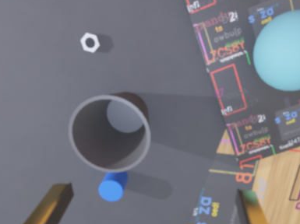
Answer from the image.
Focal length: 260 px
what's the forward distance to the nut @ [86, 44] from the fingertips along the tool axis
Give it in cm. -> 18.9 cm
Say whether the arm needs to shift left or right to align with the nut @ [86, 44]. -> left
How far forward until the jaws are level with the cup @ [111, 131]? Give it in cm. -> 16.5 cm
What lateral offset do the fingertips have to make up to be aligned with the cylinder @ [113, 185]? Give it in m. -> left 0.065 m
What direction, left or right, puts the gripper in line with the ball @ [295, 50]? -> right
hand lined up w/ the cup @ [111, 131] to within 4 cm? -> no
